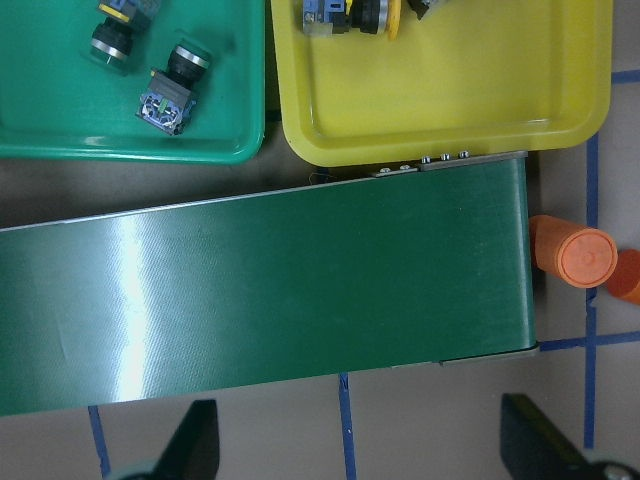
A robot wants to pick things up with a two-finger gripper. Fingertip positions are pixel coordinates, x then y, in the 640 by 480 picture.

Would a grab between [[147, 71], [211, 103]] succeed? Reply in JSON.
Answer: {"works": true}

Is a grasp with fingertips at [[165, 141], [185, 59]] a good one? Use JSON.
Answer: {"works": false, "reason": "finger_hits_object"}

